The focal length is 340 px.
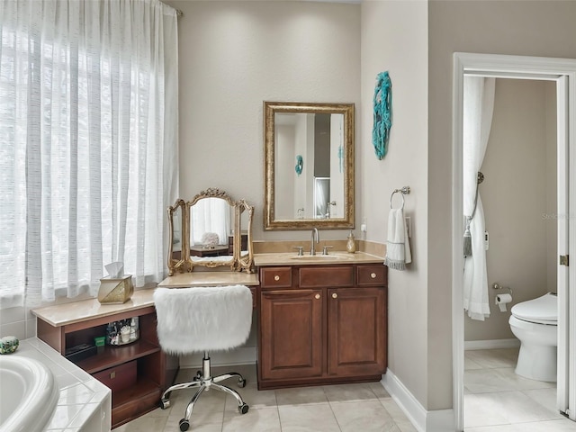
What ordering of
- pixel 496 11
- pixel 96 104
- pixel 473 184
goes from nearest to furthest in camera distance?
pixel 496 11 → pixel 96 104 → pixel 473 184

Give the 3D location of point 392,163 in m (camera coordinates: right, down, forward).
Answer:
(0.75, -0.38, 2.44)

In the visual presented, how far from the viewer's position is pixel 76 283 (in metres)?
2.28

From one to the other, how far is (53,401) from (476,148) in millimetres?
3242

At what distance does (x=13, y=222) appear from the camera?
6.63 feet

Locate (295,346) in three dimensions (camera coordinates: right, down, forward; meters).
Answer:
(0.06, 0.95, 2.46)

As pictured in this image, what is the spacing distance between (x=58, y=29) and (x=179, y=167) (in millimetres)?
1195

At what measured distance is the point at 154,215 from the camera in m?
2.66

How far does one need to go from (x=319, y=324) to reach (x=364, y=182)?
131cm

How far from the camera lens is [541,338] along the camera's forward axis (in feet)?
7.92

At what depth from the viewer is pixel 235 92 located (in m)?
2.95

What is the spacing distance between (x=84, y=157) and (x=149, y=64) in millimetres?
909

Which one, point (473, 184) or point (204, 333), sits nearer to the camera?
point (204, 333)

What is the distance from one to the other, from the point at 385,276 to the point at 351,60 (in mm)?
1951

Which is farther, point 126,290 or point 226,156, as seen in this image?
point 226,156

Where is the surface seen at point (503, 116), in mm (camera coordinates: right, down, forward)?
(1904, -878, 3002)

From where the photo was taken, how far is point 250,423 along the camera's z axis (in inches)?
81.9

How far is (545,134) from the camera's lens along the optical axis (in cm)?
300

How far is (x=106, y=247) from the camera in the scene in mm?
2416

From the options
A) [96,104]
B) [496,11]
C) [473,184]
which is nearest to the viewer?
[496,11]

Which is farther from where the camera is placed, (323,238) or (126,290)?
(323,238)

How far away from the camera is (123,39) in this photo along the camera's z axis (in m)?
2.53

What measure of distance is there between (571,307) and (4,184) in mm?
3494
